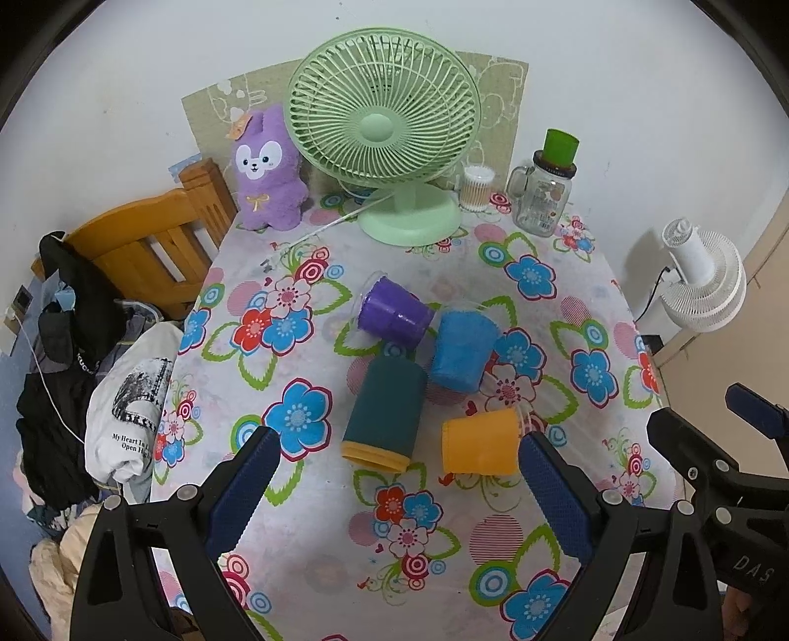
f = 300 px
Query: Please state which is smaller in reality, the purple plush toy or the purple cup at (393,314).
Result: purple cup
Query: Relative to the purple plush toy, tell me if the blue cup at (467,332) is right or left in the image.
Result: right
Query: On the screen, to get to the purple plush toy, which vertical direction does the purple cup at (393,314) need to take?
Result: up
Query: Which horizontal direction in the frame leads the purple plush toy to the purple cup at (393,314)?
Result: right
